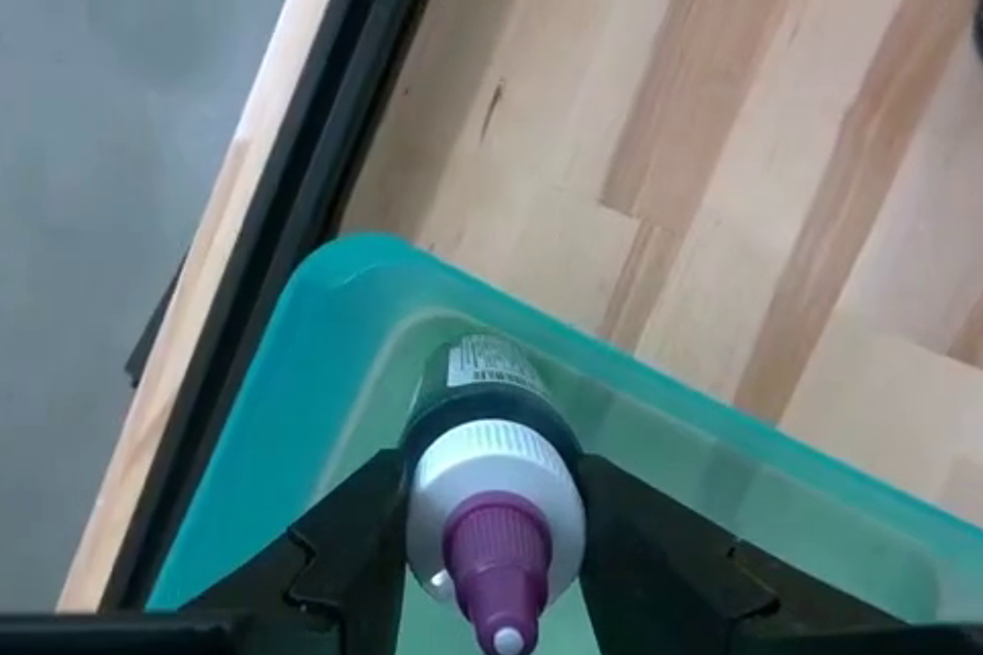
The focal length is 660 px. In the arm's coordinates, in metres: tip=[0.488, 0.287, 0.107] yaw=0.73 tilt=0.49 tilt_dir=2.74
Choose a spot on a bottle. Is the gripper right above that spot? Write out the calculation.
Bottle: at (490, 445)
Spot straight below the gripper: (504, 488)
Gap right in the picture ≈ 0.001 m
Gap up in the picture ≈ 0.007 m
Picture right, in the arm's axes = (cos(yaw), sin(yaw)) = (cos(0.73), sin(0.73)) = (0.745, 0.667)
Picture up, in the arm's axes = (-sin(yaw), cos(yaw)) = (-0.667, 0.745)
Move = gap right × picture right + gap up × picture up = 0.001 × (0.745, 0.667) + 0.007 × (-0.667, 0.745) = (-0.004, 0.006) m
Goal = tip + move = (0.488, 0.287) + (-0.004, 0.006) = (0.484, 0.293) m
Length of the move = √((-0.004)² + 0.006²) = 0.007 m
Lined up (within 0.02 m)? 0.007 < 0.02, so yes
